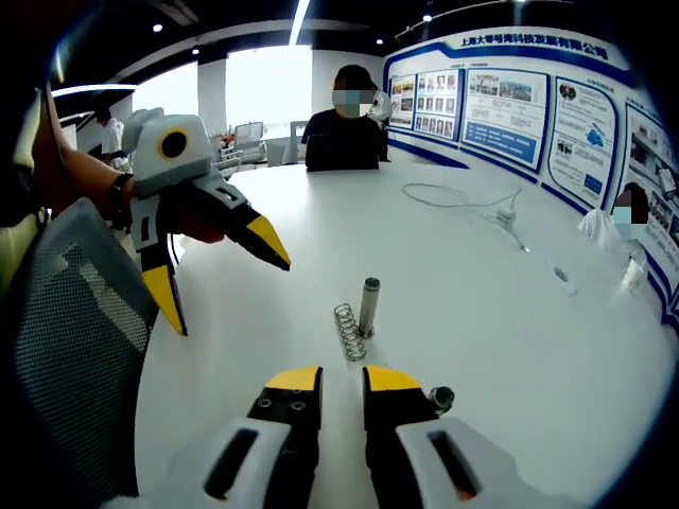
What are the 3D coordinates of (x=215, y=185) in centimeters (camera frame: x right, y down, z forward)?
(-10.7, -6.5, 15.8)

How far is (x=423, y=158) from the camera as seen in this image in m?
3.103

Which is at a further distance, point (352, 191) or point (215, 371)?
point (352, 191)

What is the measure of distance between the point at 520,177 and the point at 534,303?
2.224m

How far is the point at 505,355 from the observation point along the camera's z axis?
15.6cm

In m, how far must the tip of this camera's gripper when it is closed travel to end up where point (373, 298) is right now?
0.049

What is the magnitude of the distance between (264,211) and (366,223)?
0.185 metres

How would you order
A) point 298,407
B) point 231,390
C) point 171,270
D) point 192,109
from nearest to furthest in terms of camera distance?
point 298,407 → point 171,270 → point 231,390 → point 192,109

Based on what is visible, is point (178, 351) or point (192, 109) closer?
point (178, 351)

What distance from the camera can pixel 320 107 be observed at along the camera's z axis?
359.5 cm

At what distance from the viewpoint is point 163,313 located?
0.314 feet

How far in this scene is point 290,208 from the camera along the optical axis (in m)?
0.395

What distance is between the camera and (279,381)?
0.289ft

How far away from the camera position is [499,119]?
155.7cm

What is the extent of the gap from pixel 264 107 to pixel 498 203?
439.0cm

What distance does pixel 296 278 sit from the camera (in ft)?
0.789

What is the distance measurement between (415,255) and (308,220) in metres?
0.177

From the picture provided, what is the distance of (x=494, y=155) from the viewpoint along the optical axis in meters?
1.810

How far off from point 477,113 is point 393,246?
2.706m

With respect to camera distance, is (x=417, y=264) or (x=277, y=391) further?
(x=417, y=264)

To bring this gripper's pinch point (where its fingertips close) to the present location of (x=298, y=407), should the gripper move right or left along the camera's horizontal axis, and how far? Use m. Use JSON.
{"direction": "left", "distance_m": 0.020}

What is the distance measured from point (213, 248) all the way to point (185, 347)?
0.166 meters

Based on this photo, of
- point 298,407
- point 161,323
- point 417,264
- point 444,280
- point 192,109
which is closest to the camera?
point 298,407

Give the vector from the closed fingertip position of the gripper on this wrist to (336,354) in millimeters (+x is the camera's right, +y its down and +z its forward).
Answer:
(-9, 11, 42)

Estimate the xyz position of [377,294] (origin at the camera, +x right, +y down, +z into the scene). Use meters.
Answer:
(0.023, 0.022, 0.152)

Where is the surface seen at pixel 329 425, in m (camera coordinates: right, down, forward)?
(-0.009, 0.108, 0.120)

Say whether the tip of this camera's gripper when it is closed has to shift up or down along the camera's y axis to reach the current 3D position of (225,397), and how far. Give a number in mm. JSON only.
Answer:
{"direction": "down", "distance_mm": 38}
